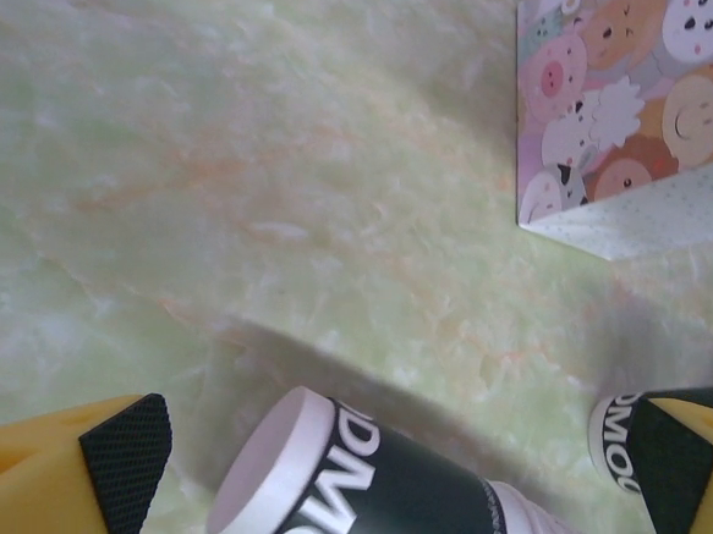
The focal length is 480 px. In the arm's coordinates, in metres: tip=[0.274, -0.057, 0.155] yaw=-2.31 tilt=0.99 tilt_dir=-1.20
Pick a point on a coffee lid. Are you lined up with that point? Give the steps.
Coffee lid: pixel (270, 473)
Going straight down, the gripper lands at: (212, 397)
Error right in the picture ≈ 0.007 m
Error up in the picture ≈ -0.025 m
Picture right, in the arm's axes = (cos(yaw), sin(yaw)) = (cos(-2.31), sin(-2.31)) = (-0.674, -0.739)
Picture up, in the arm's axes = (-sin(yaw), cos(yaw)) = (0.739, -0.674)
Move = error right * picture right + error up * picture up = 0.007 * (-0.674, -0.739) + (-0.025) * (0.739, -0.674) = (-0.023, 0.012) m
Target = tip + move = (0.274, -0.057) + (-0.023, 0.012) = (0.251, -0.045) m
Distance to move = sqrt((-0.023)^2 + 0.012^2) = 0.026 m
Lined up (within 0.02 m)? 0.026 >= 0.02, so no
